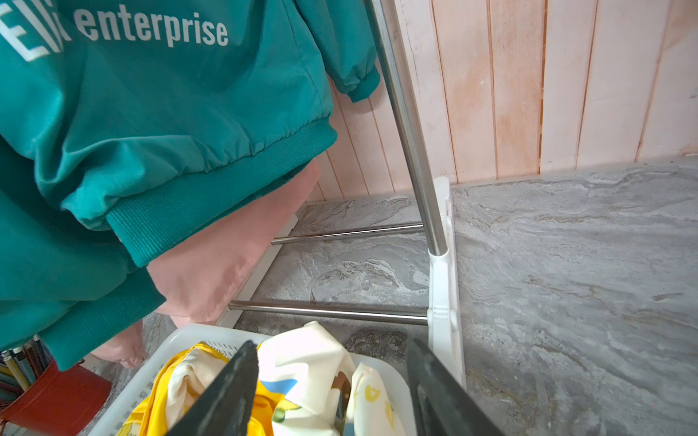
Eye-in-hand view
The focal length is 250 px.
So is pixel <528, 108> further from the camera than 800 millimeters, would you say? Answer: no
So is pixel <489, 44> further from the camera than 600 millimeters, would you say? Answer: no
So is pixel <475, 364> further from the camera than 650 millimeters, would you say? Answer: no
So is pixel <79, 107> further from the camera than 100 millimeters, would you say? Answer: yes
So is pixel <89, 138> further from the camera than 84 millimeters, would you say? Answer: yes
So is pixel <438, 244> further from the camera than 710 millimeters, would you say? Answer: no
